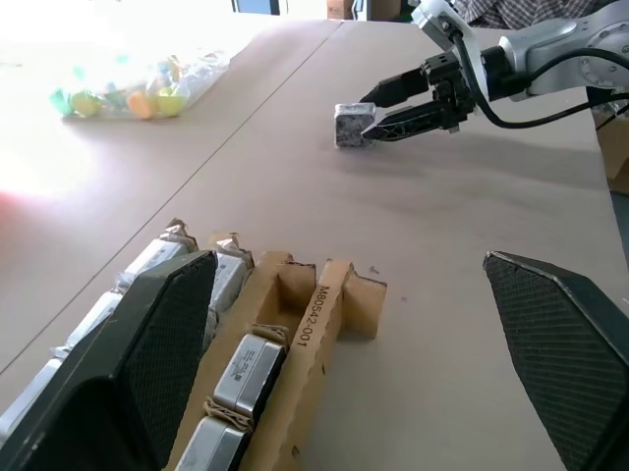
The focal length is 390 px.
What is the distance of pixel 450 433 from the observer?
0.211 meters

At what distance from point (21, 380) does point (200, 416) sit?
14.8 cm

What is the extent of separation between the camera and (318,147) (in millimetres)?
423

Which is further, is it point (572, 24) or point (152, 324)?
point (572, 24)

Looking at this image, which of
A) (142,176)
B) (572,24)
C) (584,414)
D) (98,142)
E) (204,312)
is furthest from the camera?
(98,142)

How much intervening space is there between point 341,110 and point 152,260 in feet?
0.789

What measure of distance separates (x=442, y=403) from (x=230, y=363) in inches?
4.92

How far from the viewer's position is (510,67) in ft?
1.108

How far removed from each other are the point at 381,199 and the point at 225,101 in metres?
0.290

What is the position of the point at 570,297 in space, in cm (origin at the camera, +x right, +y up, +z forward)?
(4.7, -1.1, 7.0)

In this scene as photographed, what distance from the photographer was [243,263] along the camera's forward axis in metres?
0.248

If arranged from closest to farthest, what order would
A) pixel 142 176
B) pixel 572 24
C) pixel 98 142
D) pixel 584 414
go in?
pixel 584 414 < pixel 572 24 < pixel 142 176 < pixel 98 142

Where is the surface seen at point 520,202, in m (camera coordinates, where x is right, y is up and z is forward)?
(0.181, 0.030, 0.339)

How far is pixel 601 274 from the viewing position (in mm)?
280

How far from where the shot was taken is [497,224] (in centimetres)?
32.2

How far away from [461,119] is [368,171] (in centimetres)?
9.8

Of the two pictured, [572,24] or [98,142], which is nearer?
[572,24]

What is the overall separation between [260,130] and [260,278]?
25.9 centimetres

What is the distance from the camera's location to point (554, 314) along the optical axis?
7.4cm

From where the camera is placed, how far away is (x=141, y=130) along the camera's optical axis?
0.484m

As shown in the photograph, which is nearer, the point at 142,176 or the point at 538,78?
the point at 538,78

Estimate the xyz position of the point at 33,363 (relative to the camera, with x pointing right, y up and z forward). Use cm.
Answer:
(-19.1, -8.6, 25.7)

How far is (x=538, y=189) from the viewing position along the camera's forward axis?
0.349m
